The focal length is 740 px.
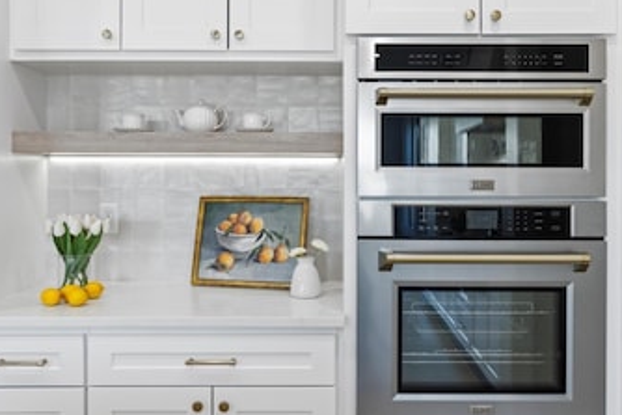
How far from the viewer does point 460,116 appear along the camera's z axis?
2264mm

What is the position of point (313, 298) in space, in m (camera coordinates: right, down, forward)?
(0.01, 0.31, 2.58)

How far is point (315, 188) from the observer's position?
2920 mm

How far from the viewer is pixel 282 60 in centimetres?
257

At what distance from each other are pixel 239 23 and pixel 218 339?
42.3 inches

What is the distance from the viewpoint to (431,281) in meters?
2.26

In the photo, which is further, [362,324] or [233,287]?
[233,287]

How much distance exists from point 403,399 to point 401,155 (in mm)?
745

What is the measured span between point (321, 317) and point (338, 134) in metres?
0.65

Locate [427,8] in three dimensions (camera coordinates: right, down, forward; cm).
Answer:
(36, -61, 226)

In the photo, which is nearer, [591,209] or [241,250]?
[591,209]

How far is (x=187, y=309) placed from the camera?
2.36 metres

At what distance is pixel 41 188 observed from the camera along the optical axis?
114 inches

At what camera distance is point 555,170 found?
2.25 m

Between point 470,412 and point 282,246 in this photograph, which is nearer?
point 470,412

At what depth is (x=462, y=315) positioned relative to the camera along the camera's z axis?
2.27 metres

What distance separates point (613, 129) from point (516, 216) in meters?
0.40

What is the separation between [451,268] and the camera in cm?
226

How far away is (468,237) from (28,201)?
1612mm

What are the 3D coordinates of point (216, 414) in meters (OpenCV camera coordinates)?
(-0.28, 0.62, 2.26)

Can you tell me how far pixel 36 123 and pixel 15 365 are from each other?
98cm
